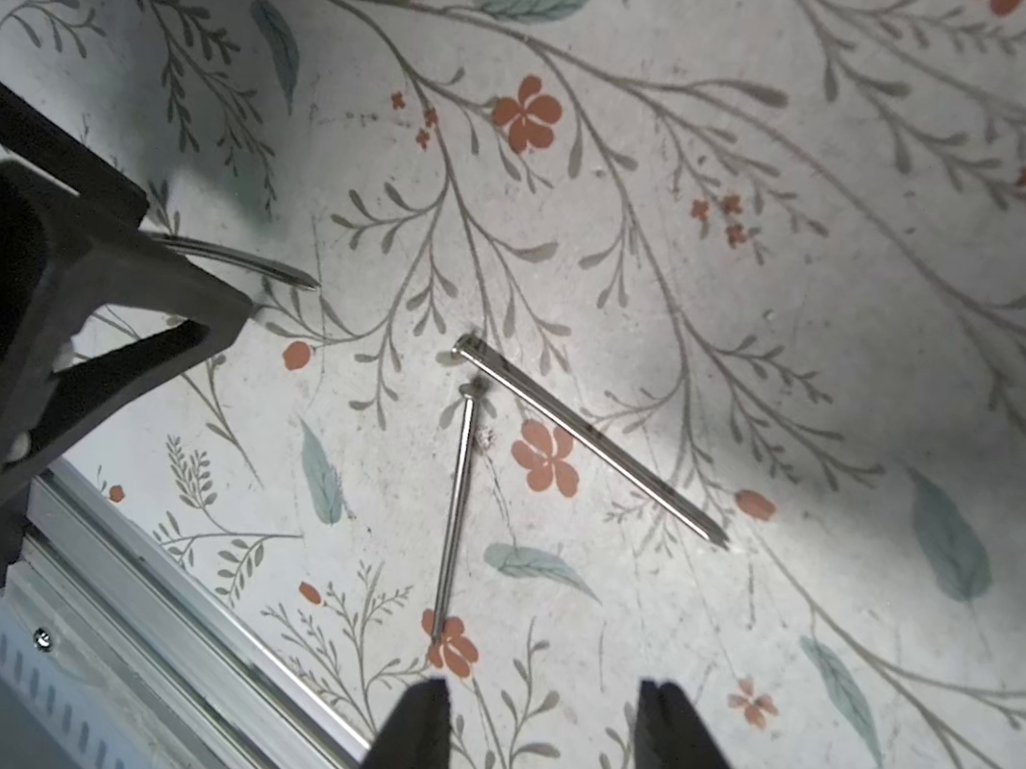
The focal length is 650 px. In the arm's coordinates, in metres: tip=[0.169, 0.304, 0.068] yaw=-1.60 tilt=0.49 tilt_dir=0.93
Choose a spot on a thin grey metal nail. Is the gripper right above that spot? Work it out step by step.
Thin grey metal nail: at (471, 349)
Where the gripper would land: (659, 535)
Gap right in the picture ≈ -0.047 m
Gap up in the picture ≈ 0.038 m
Picture right, in the arm's axes = (cos(yaw), sin(yaw)) = (cos(-1.60), sin(-1.60)) = (-0.029, -1.000)
Picture up, in the arm's axes = (-sin(yaw), cos(yaw)) = (1.000, -0.029)
Move = gap right · picture right + gap up · picture up = -0.047 · (-0.029, -1.000) + 0.038 · (1.000, -0.029) = (0.039, 0.046) m
New position = tip + move = (0.169, 0.304) + (0.039, 0.046) = (0.208, 0.350) m
Distance to move = √(0.039² + 0.046²) = 0.060 m
Lined up (within 0.02 m)? 0.060 ≥ 0.02, so no
